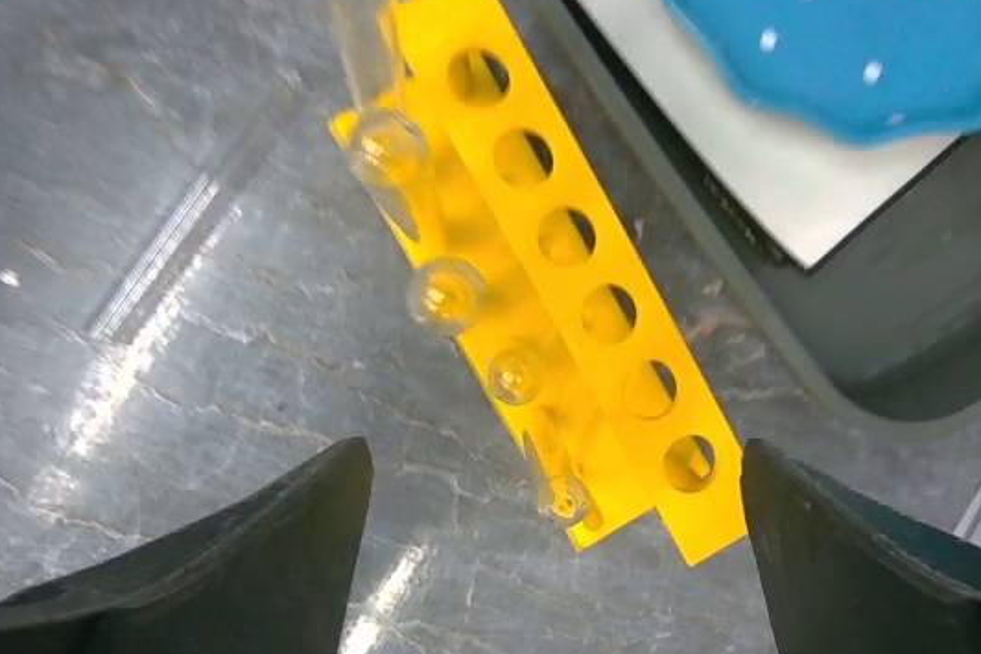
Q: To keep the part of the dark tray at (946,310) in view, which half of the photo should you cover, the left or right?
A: Left
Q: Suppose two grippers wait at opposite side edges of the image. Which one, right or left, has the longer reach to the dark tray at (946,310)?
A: Left
